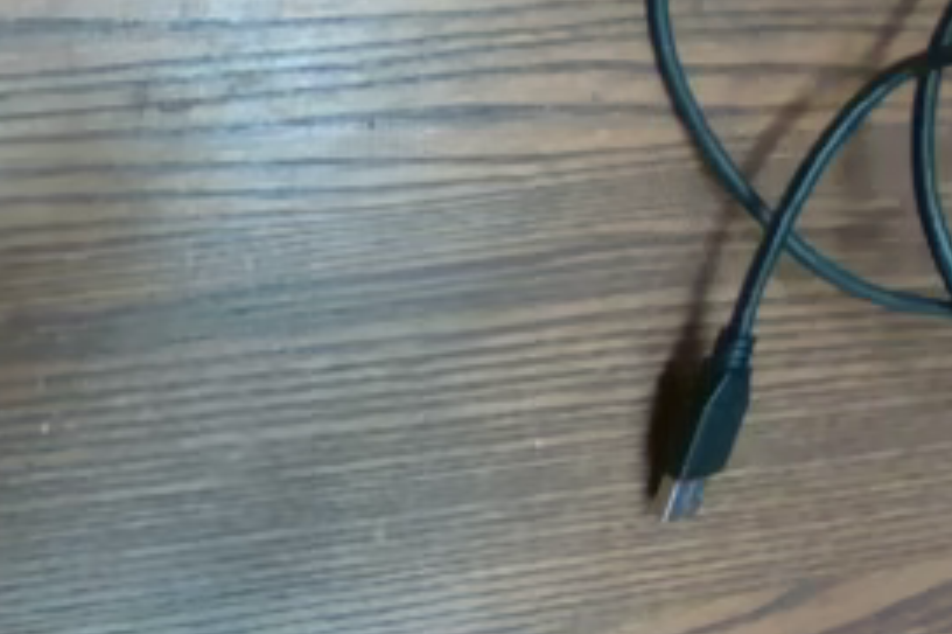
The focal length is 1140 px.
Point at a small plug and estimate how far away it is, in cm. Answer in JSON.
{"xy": [698, 457], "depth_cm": 26.0}
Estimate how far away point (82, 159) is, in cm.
23.9
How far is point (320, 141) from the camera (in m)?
0.247
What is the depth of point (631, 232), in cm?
26.2
